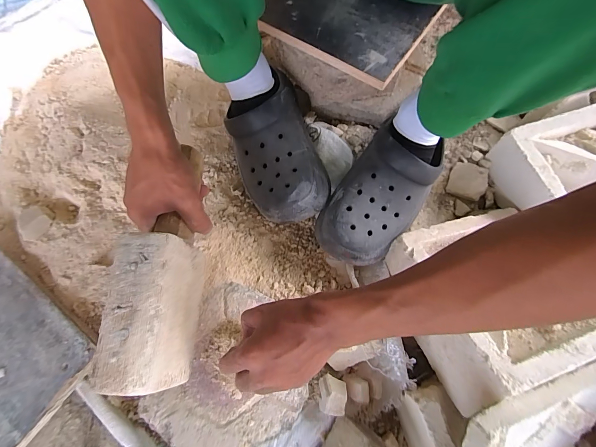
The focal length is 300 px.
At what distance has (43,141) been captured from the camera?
44.8cm

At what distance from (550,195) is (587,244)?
11.79 inches

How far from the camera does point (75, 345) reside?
37.6cm

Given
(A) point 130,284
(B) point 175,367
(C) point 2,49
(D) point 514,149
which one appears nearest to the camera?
(A) point 130,284

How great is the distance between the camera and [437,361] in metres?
0.363

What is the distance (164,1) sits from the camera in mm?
232

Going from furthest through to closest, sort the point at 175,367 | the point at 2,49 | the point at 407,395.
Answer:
the point at 2,49 > the point at 407,395 > the point at 175,367

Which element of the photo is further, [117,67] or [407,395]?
[407,395]

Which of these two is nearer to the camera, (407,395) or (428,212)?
(407,395)

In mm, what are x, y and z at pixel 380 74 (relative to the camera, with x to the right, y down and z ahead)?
(104, -189, 385)

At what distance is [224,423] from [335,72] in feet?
1.500

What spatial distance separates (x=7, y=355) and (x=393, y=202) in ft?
1.705

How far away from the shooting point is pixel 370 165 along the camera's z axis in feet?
1.316

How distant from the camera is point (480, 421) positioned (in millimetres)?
274

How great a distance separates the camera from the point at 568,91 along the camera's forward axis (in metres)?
0.204

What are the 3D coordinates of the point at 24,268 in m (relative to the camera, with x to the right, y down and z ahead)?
(-0.360, 0.060, 0.400)

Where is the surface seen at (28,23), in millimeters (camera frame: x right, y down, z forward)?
(-443, -328, 501)

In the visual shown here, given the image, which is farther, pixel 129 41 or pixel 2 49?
pixel 2 49

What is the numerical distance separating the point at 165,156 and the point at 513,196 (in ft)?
1.553

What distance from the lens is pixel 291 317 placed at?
29.5cm

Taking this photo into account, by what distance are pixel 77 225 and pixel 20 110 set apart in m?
0.256

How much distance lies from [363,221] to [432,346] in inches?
6.78

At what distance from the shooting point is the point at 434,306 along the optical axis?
21.5 cm
